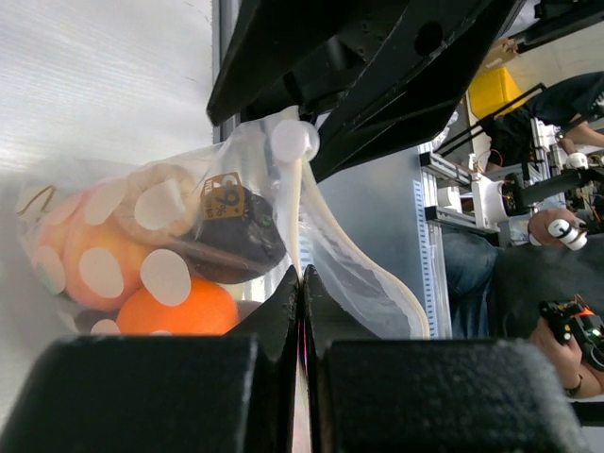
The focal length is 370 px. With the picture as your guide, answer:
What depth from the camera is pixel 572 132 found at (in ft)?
7.031

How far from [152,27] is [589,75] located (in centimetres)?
257.7

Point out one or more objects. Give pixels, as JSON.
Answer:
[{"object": "bag", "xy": [349, 274]}]

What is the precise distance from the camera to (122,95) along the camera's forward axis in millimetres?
342

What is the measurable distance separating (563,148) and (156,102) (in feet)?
8.272

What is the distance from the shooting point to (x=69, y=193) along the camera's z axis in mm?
296

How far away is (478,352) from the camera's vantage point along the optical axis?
0.035 metres

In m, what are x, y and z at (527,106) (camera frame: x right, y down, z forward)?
(1.401, -0.728, 2.318)

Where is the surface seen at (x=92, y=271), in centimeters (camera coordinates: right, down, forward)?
(-10.8, 2.5, 19.0)

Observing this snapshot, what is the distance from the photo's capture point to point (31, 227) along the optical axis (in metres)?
0.260

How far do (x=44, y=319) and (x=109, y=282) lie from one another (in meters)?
0.132

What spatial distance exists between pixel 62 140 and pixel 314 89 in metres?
0.229

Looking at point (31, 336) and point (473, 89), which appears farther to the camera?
point (473, 89)

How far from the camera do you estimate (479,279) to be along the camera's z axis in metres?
1.050

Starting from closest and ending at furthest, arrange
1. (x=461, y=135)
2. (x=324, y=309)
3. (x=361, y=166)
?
(x=324, y=309), (x=361, y=166), (x=461, y=135)

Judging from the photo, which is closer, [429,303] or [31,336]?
[31,336]

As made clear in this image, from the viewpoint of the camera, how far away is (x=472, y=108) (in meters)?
3.806

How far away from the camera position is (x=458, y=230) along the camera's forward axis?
0.944 metres
